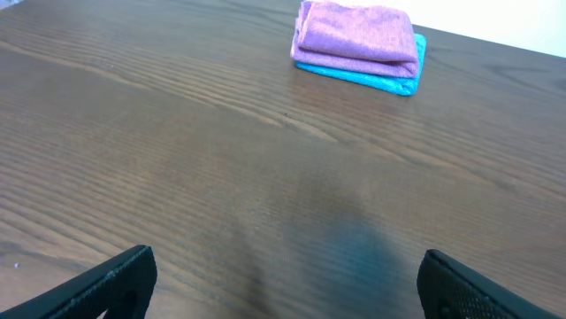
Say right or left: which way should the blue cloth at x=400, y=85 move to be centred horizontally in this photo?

left

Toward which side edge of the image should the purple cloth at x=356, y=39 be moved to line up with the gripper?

left

